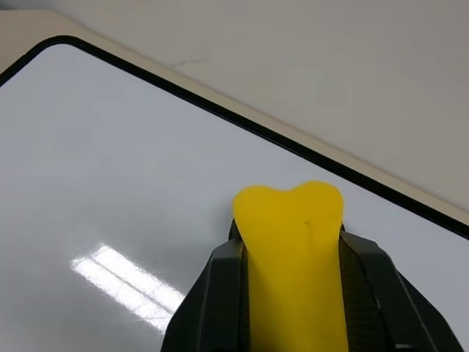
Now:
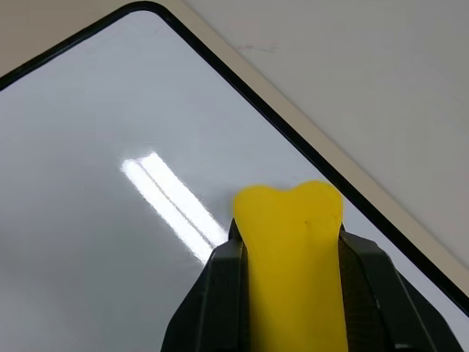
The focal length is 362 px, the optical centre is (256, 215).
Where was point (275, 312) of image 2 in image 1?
moved
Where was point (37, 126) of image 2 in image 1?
out of view
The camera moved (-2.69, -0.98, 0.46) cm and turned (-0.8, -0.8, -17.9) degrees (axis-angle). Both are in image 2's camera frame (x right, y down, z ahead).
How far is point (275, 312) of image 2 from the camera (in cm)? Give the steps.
Match in image 1: it moved, so can't triangulate
Depth ≈ 8.7 cm
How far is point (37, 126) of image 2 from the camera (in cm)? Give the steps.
Match in image 1: out of view, so can't triangulate
Depth ≈ 12.4 cm
